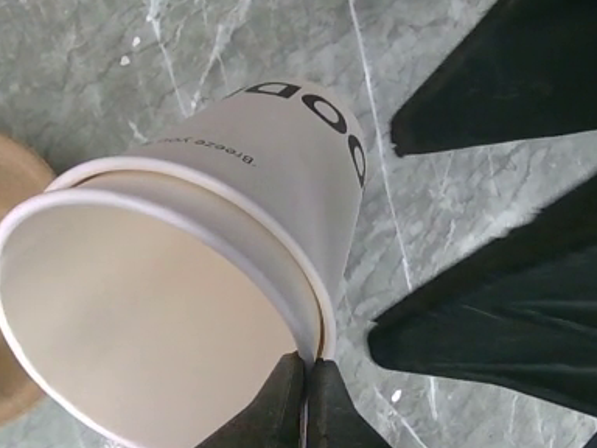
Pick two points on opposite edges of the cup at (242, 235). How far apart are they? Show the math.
Actual size ≈ 13.0 cm
Opposite edges: (32, 375), (365, 154)
Size in the image = √((365 − 32)² + (375 − 154)²) = 400 px
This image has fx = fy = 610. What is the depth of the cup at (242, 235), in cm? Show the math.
Depth = focal length × actual size / size in the image = 610 × 13.0 / 400 = 19.8 cm
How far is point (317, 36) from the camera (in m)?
0.319
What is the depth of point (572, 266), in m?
0.107
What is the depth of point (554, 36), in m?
0.171
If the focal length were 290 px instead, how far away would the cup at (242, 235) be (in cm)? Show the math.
Depth = focal length × actual size / size in the image = 290 × 13.0 / 400 = 9.4 cm
